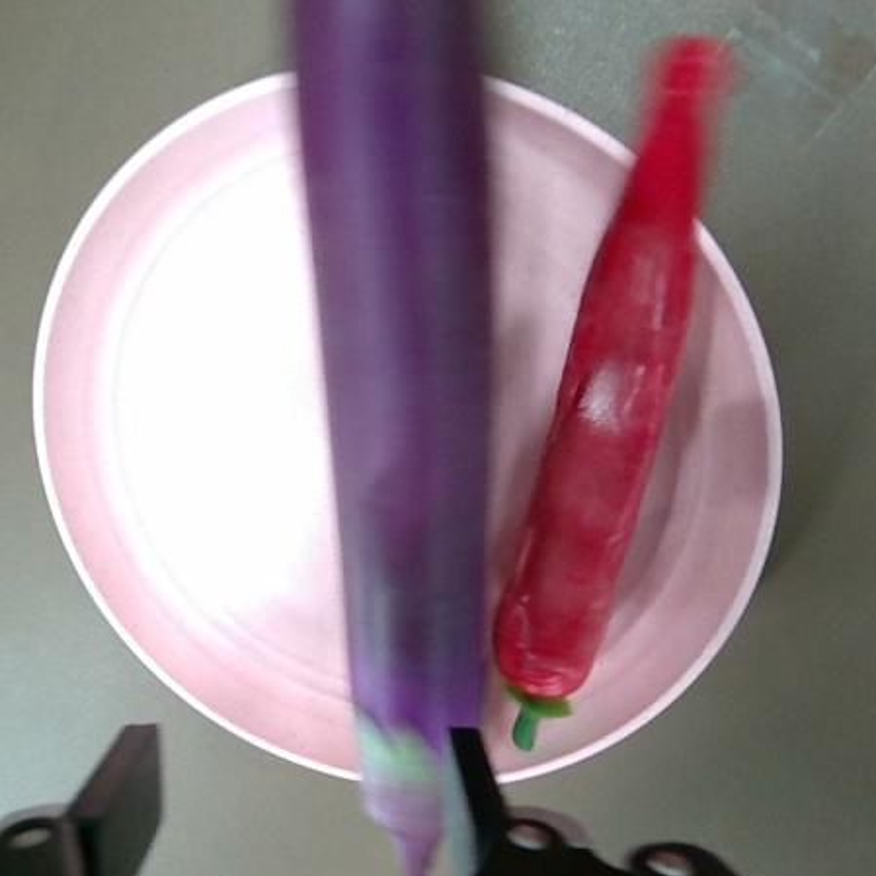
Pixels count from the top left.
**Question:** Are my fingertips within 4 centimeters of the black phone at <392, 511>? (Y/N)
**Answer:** No black phone in view.

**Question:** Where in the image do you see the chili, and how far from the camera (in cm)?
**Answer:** <605, 439>, 17.4 centimeters

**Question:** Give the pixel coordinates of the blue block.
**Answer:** Not in the image.

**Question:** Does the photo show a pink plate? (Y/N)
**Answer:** Y.

